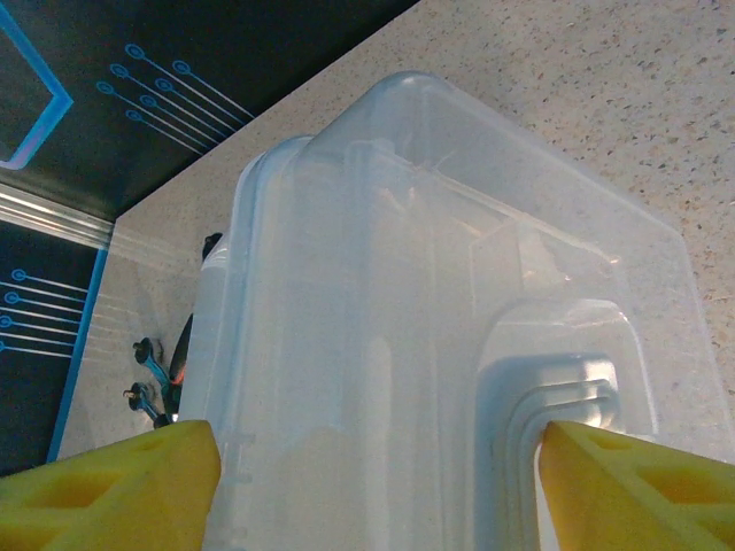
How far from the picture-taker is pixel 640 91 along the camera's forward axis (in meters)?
0.222

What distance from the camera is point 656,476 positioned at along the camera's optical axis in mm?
69

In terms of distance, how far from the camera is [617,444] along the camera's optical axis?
77 millimetres

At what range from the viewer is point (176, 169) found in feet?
2.001

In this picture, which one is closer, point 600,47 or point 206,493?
point 206,493

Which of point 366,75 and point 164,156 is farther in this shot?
point 164,156

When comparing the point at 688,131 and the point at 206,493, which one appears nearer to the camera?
the point at 206,493

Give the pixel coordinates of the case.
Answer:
(403,321)

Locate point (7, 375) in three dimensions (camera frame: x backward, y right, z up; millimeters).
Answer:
(-643, -523, -139)

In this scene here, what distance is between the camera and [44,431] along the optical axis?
2.172ft

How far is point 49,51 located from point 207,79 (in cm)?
14.9

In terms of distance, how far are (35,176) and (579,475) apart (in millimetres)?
786

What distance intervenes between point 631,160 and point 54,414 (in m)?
0.805

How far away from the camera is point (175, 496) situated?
76 millimetres

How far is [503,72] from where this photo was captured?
11.15 inches

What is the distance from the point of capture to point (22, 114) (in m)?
0.520

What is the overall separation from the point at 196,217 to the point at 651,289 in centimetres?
47.0

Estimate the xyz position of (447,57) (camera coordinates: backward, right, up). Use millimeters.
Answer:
(-321, 56, 160)
